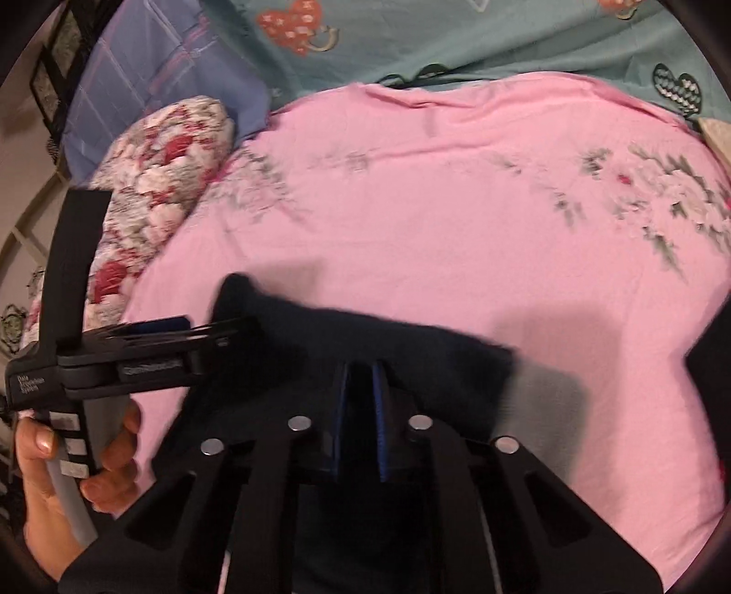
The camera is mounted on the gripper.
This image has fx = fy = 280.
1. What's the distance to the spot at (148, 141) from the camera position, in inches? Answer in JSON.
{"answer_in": 15.6}
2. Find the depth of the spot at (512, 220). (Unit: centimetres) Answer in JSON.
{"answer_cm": 20.5}
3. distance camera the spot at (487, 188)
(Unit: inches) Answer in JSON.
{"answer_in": 9.1}
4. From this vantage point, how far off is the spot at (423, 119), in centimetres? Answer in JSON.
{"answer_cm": 32.5}
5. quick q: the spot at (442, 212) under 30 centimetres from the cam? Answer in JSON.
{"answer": true}
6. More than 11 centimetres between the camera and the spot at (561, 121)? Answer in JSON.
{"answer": true}
